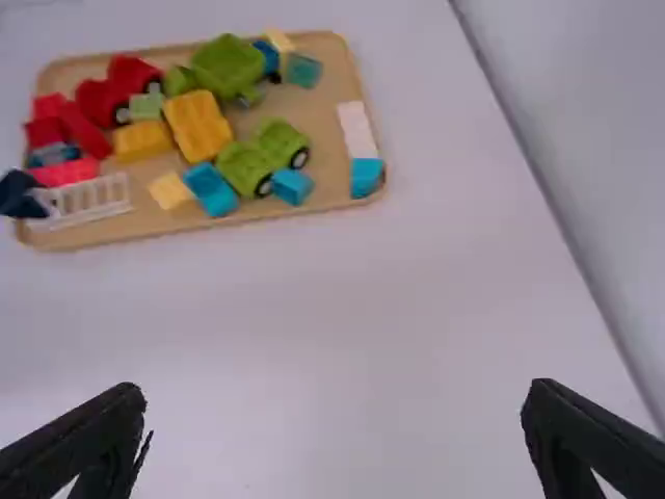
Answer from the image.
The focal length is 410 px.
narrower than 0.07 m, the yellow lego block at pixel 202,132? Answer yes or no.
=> yes
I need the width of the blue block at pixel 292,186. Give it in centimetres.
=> 3.8 cm
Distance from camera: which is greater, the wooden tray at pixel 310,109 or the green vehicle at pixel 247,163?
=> The wooden tray is the farther one.
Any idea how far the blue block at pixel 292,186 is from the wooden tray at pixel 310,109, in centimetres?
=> About 13.4 cm.
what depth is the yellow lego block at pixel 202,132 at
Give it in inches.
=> Roughly 17.0 in from the viewpoint.
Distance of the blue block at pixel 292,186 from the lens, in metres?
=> Looks like 0.400 m.
